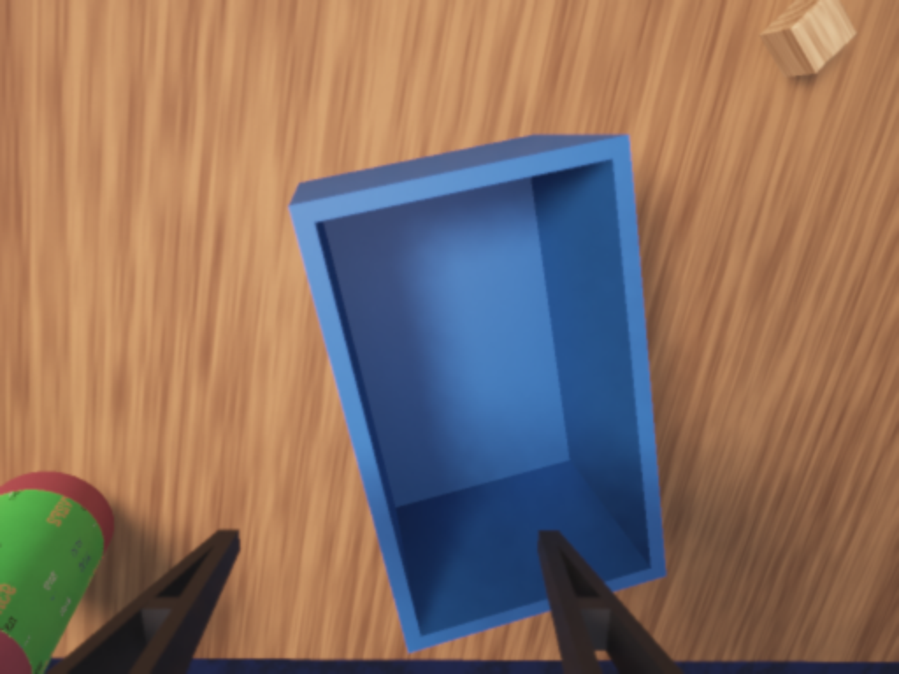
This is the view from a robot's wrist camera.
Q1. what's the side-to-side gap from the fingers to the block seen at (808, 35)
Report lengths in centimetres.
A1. Right by 15.4 centimeters.

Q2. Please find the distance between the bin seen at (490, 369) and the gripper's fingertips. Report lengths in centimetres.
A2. About 15.4 centimeters.

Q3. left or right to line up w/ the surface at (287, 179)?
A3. Left.

